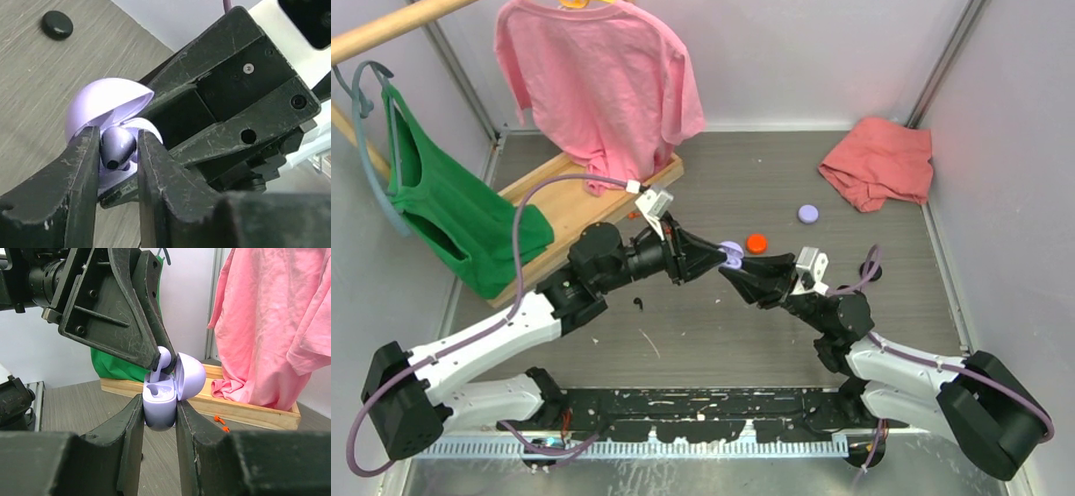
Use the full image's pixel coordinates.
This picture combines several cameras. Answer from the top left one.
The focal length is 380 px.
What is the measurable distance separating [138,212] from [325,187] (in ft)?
1.50

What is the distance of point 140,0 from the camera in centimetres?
71.7

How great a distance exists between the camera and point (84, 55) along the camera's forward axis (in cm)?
56.9

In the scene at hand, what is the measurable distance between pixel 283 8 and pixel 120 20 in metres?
0.48

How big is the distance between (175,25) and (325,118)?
17.25 inches

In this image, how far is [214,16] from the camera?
0.70 m

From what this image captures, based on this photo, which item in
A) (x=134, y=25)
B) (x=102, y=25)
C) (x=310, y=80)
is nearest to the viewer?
(x=310, y=80)

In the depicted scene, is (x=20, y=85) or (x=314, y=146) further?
(x=20, y=85)

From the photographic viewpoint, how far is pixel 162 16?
2.385ft

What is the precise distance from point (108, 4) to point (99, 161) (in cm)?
57.9

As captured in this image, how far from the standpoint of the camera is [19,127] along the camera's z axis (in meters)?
0.44

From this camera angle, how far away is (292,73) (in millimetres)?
214

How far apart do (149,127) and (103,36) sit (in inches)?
18.89

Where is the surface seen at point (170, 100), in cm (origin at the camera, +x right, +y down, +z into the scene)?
(0.2, -1.2, 20.1)

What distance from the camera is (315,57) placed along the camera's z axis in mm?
226

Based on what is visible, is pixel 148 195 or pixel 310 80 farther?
pixel 310 80

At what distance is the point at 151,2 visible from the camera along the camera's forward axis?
0.71m

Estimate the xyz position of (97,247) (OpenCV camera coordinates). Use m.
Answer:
(-0.077, 0.138, 0.434)

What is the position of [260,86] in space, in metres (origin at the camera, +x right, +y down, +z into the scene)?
(0.052, -0.021, 0.219)

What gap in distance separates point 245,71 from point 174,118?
4.8 cm

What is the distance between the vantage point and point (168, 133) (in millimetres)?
230

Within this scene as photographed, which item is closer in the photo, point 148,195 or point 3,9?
point 148,195

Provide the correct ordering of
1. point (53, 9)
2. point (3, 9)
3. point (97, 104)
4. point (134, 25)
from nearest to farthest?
point (97, 104)
point (3, 9)
point (53, 9)
point (134, 25)
